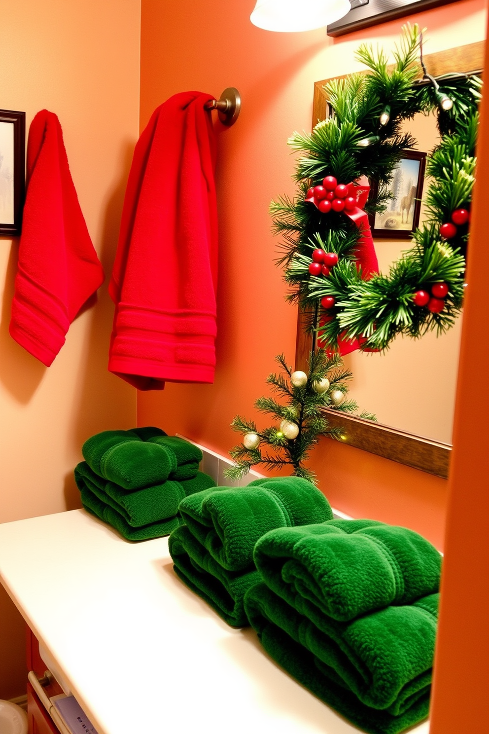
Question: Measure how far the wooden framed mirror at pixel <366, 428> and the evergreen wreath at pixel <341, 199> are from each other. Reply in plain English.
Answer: I'd say 1.3 feet.

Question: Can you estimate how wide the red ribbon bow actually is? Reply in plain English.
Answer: About 0.4 feet.

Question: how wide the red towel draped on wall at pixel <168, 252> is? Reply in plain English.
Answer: 0.7 feet

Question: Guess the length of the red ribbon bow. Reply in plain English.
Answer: Approximately 0.9 feet.

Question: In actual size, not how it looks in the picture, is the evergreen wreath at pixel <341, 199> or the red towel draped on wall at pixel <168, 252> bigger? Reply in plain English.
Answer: The red towel draped on wall.

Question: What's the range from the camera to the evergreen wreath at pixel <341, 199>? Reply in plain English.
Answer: Close to 4.6 feet.

